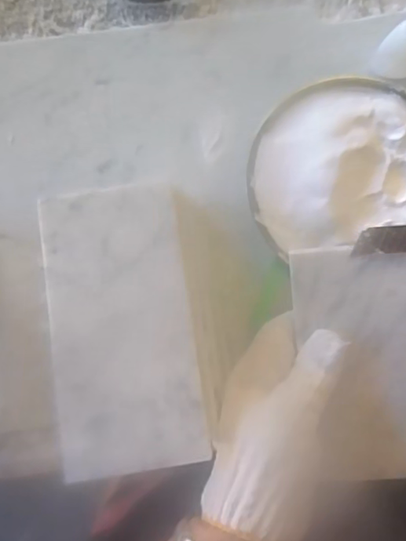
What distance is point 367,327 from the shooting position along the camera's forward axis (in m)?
0.334

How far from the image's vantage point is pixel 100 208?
312 mm

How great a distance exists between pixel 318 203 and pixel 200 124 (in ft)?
0.405

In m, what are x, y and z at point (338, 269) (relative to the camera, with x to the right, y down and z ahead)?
(0.084, -0.002, 0.328)

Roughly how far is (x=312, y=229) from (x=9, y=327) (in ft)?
0.811

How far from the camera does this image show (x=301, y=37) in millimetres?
417

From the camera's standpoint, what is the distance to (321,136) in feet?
1.205

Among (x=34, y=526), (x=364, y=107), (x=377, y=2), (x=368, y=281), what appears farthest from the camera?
(x=34, y=526)

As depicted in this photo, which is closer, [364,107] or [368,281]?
[368,281]

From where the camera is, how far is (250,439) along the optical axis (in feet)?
0.989

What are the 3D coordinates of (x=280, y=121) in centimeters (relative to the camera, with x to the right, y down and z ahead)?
(5.7, -10.8, 38.0)

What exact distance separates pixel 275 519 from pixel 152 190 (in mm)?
187

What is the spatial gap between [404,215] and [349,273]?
0.072m

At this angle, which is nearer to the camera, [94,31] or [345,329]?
[345,329]

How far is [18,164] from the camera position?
435 millimetres

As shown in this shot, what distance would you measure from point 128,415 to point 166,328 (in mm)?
49

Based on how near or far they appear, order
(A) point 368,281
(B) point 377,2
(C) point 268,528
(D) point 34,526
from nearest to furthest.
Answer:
(C) point 268,528 < (A) point 368,281 < (B) point 377,2 < (D) point 34,526

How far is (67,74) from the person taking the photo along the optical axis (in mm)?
434

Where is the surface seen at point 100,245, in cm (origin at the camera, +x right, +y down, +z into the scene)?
(-5.6, -1.6, 31.0)

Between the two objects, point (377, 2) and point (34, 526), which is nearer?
point (377, 2)

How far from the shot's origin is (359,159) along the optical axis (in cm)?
36.5

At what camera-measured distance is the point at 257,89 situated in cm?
41.7

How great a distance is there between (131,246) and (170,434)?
0.103 meters
